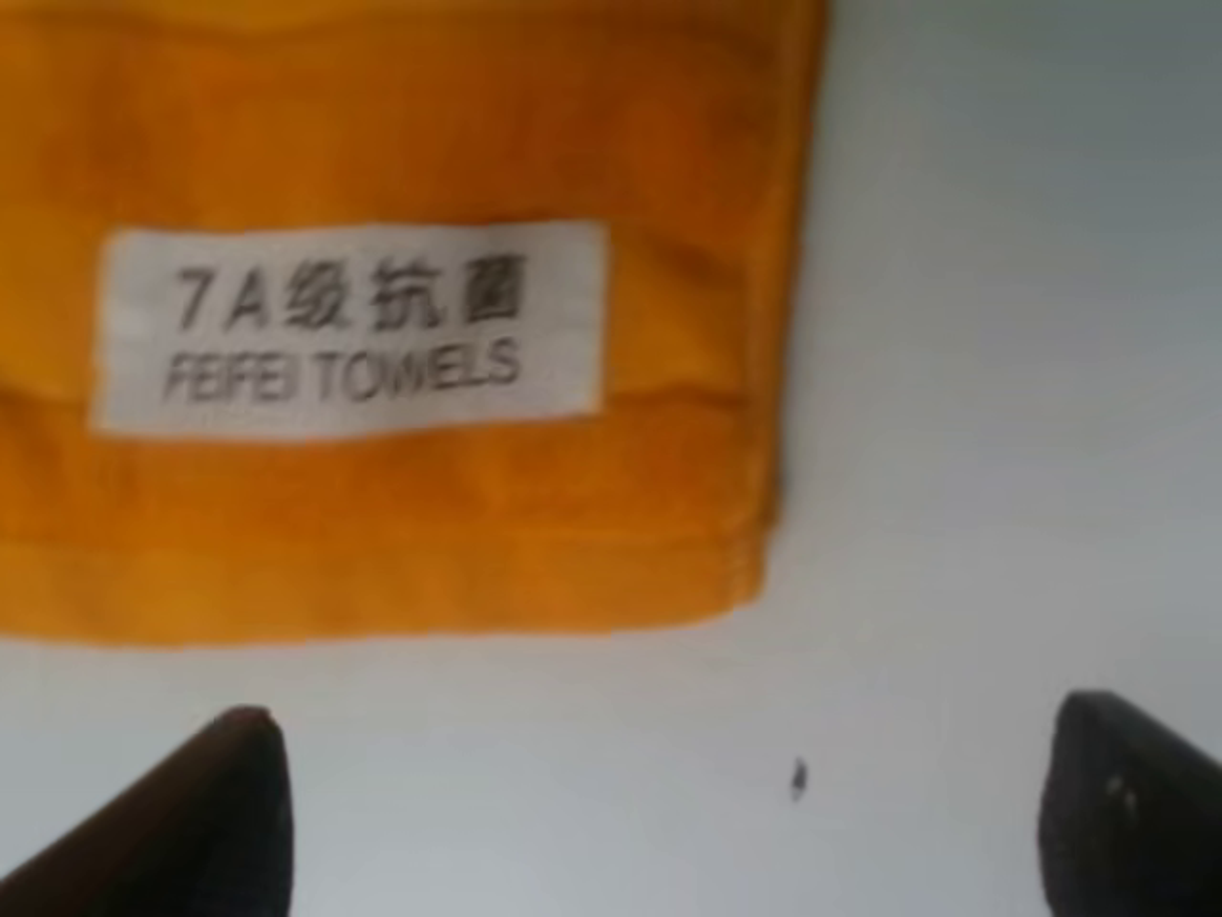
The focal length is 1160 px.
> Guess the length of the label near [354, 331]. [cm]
approximately 8.2 cm
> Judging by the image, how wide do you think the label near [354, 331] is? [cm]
approximately 3.4 cm
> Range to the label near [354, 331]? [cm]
approximately 18.6 cm
